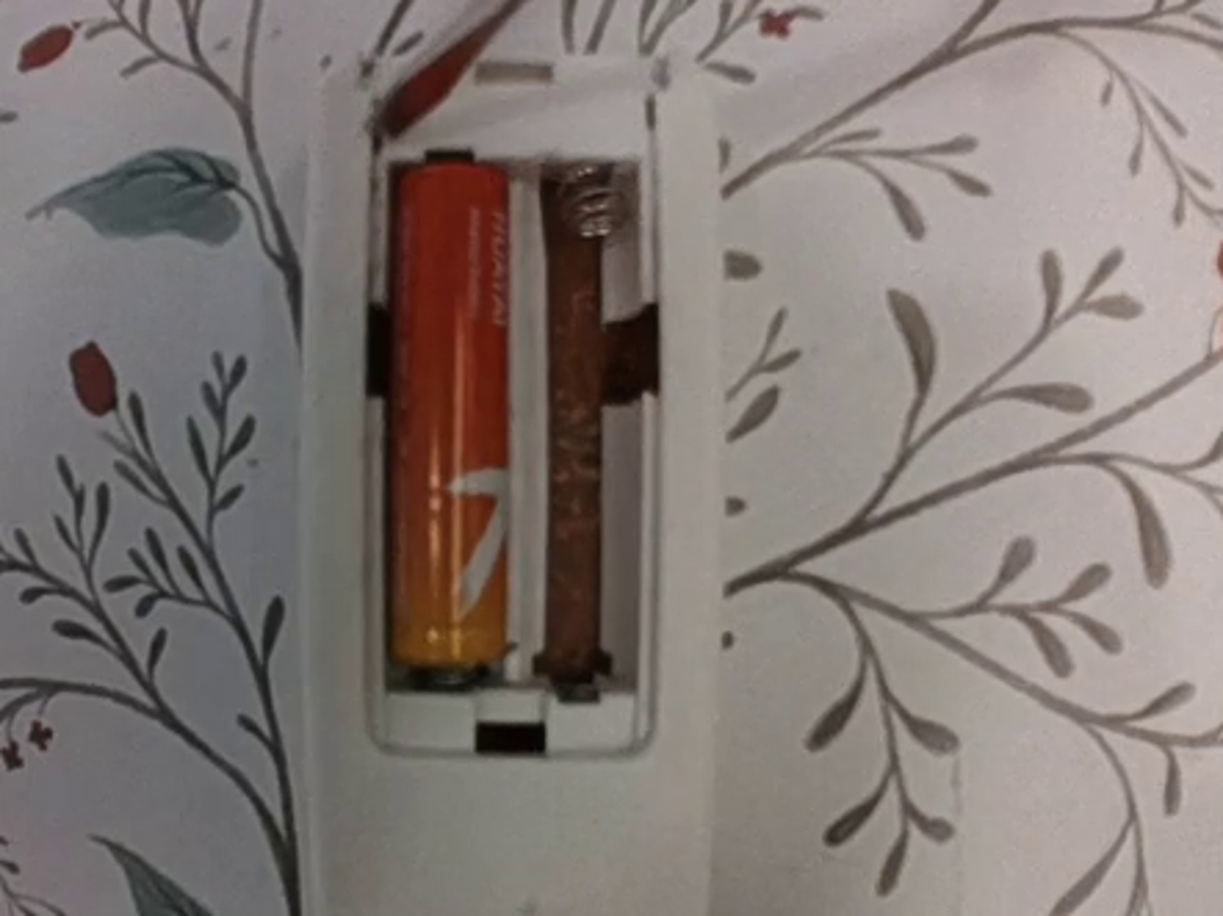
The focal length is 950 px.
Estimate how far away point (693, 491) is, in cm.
7.7
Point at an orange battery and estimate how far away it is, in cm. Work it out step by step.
Pixel: (452, 206)
Edges: (446, 685), (453, 164)
Apparent span = sqrt((453 - 446)^2 + (685 - 164)^2) = 521 px
Actual span ≈ 4.4 cm
Depth = focal length * actual span / apparent span = 950 * 4.4 / 521 = 8.0 cm
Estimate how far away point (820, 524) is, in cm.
9.1
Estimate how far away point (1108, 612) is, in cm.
8.5
